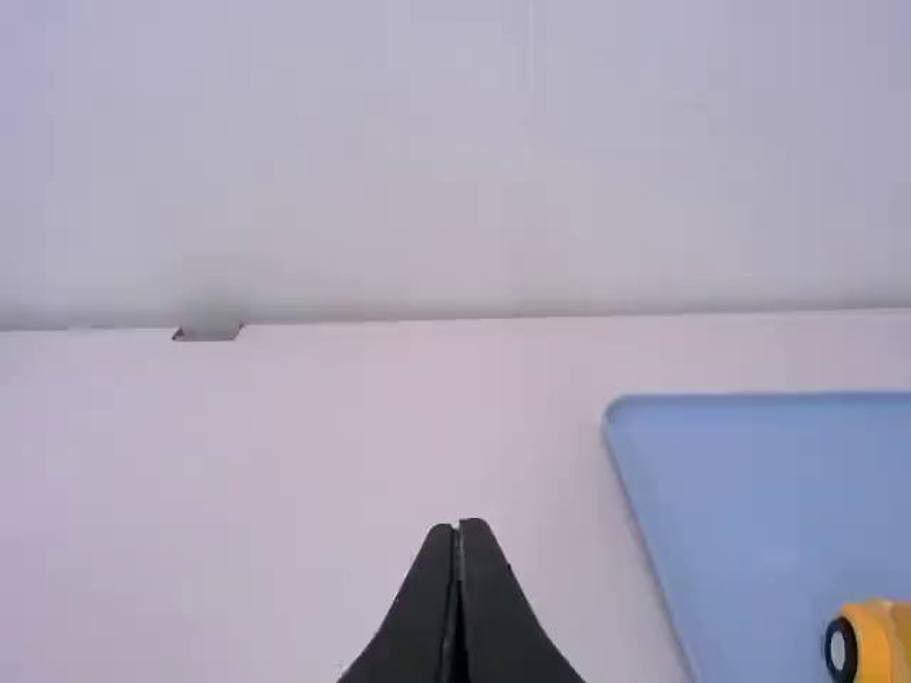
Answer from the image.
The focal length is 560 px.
[request] Would the gripper still be short of the wheel at (841, 652) after advancing 3in in the direction it points? (yes/no)
[reply] Yes.
[request] Alignment to the wheel at (841, 652), two components please: lateral and vertical.
[reply] Right by 7.2in and down by 6.8in.
